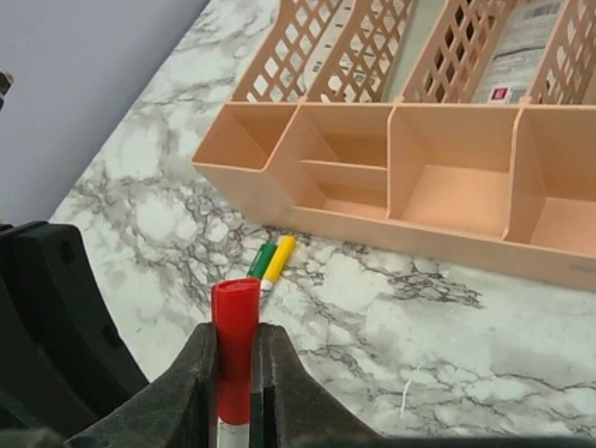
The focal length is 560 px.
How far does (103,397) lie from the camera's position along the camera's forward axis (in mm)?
174

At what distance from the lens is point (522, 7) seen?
474mm

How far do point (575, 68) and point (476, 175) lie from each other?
93 mm

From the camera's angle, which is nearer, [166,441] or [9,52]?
[166,441]

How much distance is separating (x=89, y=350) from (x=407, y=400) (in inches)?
9.19

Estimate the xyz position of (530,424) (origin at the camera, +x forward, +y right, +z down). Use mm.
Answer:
(308, 130, 112)

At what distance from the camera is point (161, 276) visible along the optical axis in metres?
0.53

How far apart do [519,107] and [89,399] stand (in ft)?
0.88

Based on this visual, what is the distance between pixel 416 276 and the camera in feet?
1.30

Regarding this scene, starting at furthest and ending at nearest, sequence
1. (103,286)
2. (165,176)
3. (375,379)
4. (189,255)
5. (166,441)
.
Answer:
(165,176) → (103,286) → (189,255) → (375,379) → (166,441)

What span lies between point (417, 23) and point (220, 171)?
19.8cm

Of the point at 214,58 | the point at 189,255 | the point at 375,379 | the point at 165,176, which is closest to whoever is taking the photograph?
the point at 375,379

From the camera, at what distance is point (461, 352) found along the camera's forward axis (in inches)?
13.75

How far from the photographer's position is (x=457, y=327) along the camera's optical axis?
0.36m

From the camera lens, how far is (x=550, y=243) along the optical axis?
36.0cm

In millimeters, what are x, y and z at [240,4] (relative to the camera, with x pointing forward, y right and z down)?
(750, -77, -288)

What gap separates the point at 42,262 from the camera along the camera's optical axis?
0.565 ft

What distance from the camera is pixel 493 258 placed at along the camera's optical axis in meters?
0.35

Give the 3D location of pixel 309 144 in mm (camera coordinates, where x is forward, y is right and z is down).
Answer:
(430, 8, -60)

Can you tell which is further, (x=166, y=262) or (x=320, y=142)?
(x=166, y=262)

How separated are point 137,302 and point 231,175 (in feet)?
0.59

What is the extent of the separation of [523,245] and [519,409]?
0.09 meters
